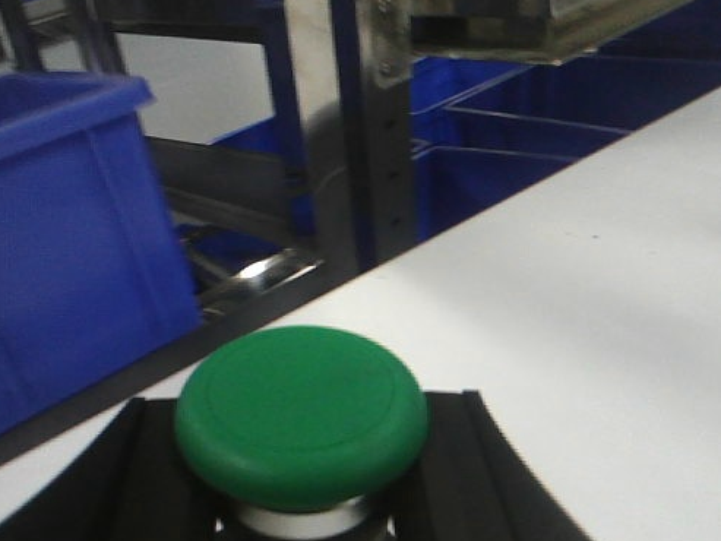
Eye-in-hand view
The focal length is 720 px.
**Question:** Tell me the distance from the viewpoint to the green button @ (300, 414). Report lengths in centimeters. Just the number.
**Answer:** 10.7

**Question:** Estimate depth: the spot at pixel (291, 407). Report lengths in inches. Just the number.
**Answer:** 4.3

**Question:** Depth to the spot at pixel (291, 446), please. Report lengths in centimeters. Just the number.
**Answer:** 10.2

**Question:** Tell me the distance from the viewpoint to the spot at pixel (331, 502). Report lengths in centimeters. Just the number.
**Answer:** 10.1

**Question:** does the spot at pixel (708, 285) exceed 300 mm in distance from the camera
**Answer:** yes

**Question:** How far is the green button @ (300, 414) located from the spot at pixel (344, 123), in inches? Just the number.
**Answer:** 19.9

